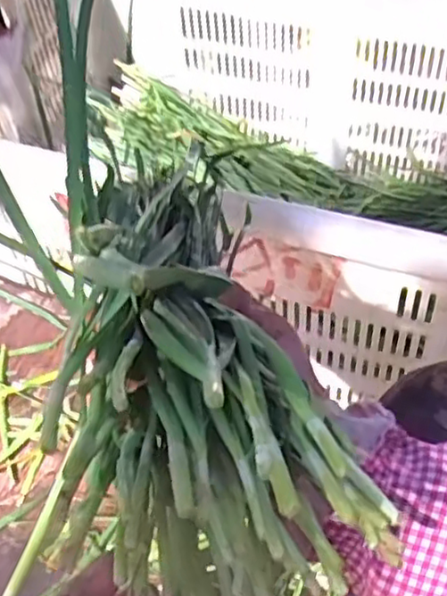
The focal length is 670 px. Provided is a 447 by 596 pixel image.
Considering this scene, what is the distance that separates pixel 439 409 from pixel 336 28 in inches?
22.81

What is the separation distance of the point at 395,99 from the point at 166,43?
28.6 centimetres

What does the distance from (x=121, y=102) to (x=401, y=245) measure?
0.527m

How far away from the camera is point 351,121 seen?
2.994ft

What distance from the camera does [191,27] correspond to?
889mm

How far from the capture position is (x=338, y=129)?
92.5 centimetres

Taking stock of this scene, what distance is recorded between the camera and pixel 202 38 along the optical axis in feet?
2.937

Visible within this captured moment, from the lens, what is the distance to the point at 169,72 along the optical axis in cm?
93.5

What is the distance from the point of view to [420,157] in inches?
35.97

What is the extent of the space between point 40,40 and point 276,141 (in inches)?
11.81

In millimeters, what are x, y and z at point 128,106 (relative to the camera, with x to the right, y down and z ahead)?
(-109, -219, 895)

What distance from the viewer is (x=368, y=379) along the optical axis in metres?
0.609

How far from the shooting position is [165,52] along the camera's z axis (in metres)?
0.919

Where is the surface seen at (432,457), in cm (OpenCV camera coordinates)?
(9.8, 7.4, 29.8)

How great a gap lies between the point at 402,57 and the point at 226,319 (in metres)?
0.675

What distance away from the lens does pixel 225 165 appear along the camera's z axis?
88.6cm

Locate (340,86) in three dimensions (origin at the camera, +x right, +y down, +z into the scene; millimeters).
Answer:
(146, -246, 880)
